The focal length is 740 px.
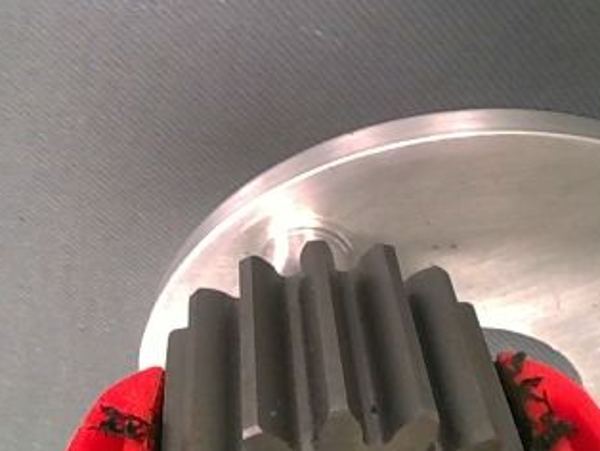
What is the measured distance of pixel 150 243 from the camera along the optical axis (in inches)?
5.73

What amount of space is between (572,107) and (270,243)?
0.187ft

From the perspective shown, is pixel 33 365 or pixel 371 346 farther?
pixel 33 365

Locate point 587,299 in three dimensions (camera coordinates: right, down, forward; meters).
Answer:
(0.053, 0.014, 0.139)

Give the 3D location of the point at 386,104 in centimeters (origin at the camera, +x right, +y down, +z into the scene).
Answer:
(1.5, -2.1, 12.6)

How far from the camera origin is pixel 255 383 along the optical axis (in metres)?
0.077

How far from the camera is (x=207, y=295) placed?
0.093 m

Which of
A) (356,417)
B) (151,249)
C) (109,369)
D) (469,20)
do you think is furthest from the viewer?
(109,369)

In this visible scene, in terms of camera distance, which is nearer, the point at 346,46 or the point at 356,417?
the point at 356,417

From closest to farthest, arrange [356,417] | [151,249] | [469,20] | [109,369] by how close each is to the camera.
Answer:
1. [356,417]
2. [469,20]
3. [151,249]
4. [109,369]

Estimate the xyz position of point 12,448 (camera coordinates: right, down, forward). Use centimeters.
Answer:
(-7.2, 5.6, 18.4)

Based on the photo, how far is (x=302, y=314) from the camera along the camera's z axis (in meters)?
0.086

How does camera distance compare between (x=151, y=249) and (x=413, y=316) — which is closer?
(x=413, y=316)

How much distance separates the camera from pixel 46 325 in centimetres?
15.9

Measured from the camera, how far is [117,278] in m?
0.151

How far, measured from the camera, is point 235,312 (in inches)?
3.58

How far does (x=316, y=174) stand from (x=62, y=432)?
103 millimetres

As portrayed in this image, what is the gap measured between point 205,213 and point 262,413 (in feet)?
0.232

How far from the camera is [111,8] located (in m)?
0.117

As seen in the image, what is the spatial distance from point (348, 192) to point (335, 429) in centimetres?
5.5

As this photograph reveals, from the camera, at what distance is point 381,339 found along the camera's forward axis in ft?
0.272

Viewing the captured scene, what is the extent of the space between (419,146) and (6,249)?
0.279 feet

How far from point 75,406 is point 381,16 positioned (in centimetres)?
11.7
